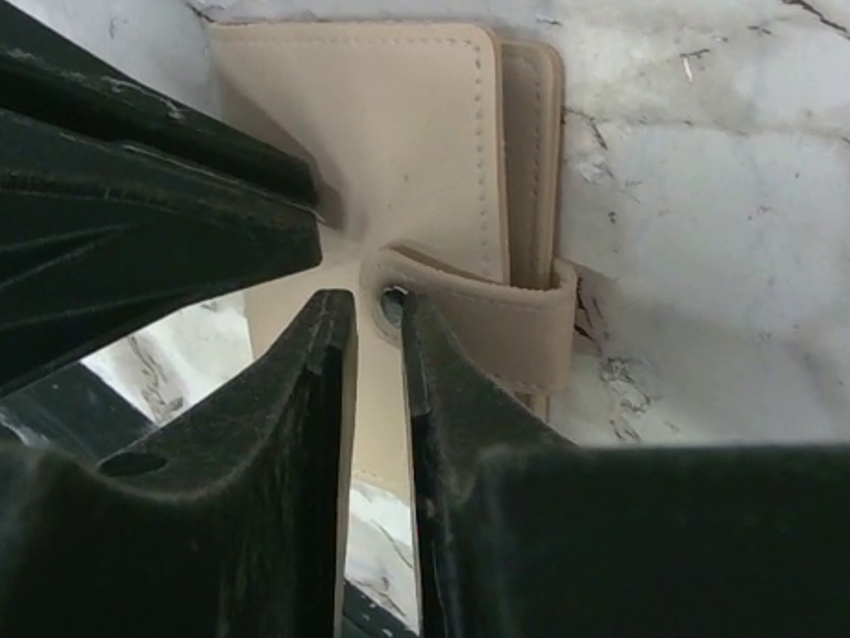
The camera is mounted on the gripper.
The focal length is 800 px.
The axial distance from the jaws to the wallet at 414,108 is 1.0 inches.
